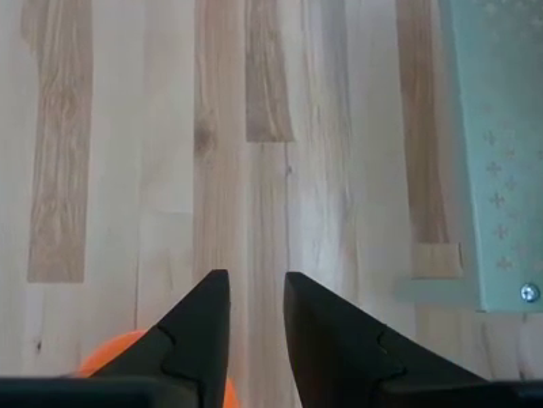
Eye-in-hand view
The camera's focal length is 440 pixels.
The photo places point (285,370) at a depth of 343 mm.
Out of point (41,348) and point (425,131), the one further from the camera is point (425,131).
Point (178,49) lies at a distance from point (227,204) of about 142 mm.
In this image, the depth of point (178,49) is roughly 378 mm.
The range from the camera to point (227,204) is 360 mm.
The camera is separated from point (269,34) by 389 mm.
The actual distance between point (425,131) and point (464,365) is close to 189 mm.
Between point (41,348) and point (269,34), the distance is 322 mm.
